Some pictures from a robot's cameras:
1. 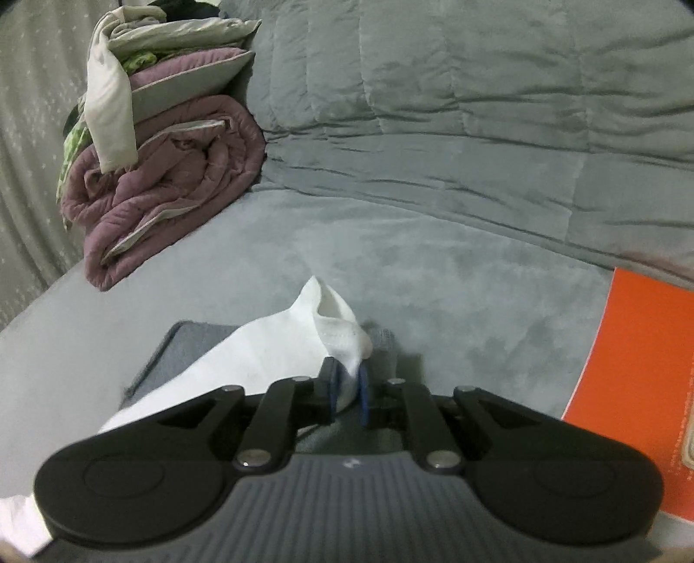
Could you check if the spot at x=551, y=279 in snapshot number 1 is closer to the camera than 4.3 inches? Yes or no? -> no
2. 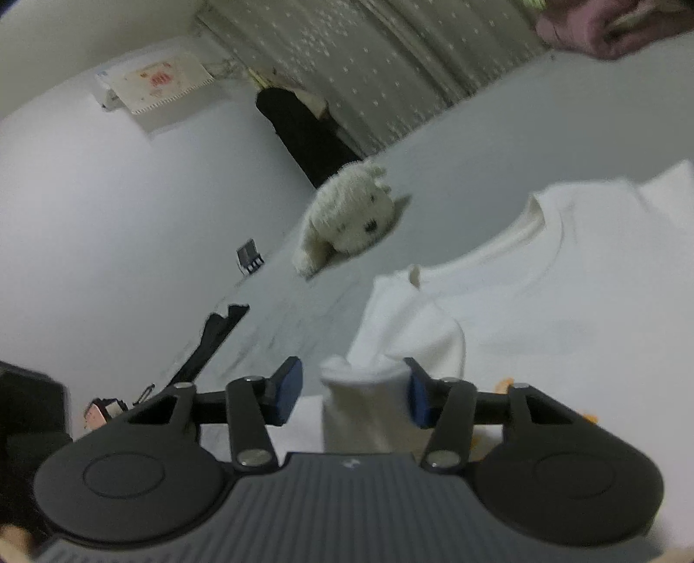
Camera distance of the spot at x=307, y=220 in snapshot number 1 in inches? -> 16.2 inches
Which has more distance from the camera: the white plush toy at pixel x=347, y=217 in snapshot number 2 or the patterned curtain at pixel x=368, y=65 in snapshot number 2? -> the patterned curtain
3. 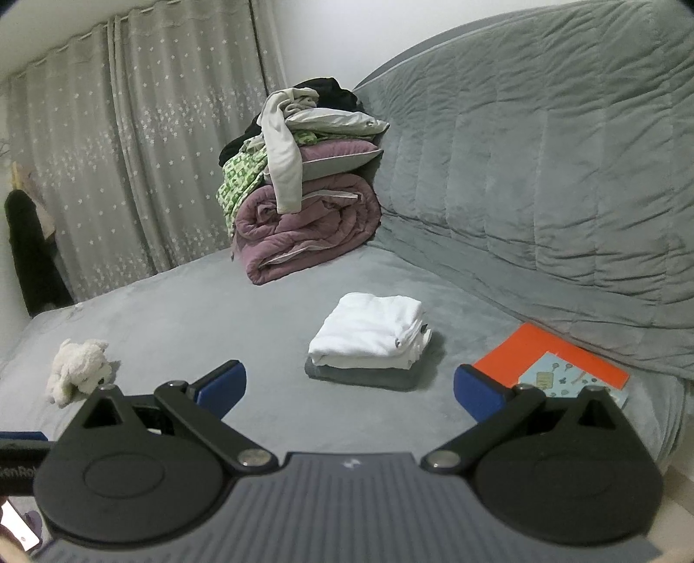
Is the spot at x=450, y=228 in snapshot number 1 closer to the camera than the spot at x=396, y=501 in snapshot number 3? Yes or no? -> no
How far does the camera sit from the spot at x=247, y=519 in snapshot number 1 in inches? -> 1.6 inches
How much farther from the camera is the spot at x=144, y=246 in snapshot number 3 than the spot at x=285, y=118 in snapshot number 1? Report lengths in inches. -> 62.3 inches
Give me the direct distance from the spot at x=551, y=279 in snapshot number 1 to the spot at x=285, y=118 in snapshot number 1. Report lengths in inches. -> 22.1 inches
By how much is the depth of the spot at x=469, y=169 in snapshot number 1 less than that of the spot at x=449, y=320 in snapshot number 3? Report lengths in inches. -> 12.4 inches
